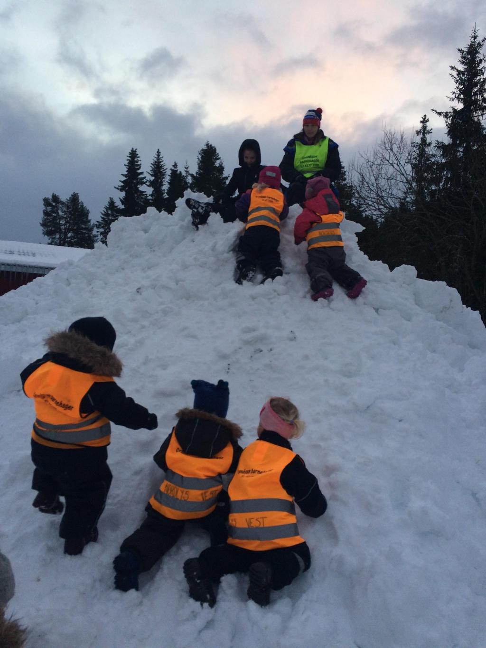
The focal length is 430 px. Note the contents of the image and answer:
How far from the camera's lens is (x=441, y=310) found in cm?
568

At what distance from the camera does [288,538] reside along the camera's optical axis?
2721mm

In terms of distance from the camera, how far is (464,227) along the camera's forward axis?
14930mm

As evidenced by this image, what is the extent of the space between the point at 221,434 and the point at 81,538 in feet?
3.76

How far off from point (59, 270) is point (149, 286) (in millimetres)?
2422

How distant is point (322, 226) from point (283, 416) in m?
3.28

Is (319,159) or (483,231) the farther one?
(483,231)

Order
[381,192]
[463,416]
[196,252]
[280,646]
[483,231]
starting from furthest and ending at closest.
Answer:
[381,192] > [483,231] > [196,252] > [463,416] > [280,646]

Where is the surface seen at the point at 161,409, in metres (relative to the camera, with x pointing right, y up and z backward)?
(-0.78, -0.82, -4.12)

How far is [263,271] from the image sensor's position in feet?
18.7

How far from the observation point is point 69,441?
2.91 meters

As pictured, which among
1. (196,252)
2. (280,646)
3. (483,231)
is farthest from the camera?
(483,231)

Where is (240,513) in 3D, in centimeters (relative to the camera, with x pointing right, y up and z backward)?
(-1, -124, -281)

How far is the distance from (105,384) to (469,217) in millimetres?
15775

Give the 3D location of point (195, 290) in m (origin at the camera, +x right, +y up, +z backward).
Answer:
(-0.62, 0.44, -5.63)

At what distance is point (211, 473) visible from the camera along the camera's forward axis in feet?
9.77

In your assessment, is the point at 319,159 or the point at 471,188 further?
the point at 471,188

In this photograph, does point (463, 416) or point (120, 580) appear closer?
point (120, 580)

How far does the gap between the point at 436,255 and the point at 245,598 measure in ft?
48.4

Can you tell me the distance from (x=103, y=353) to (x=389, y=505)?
2296 mm

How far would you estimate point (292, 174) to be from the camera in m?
6.97

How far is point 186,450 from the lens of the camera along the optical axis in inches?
117

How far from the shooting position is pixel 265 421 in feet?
10.0
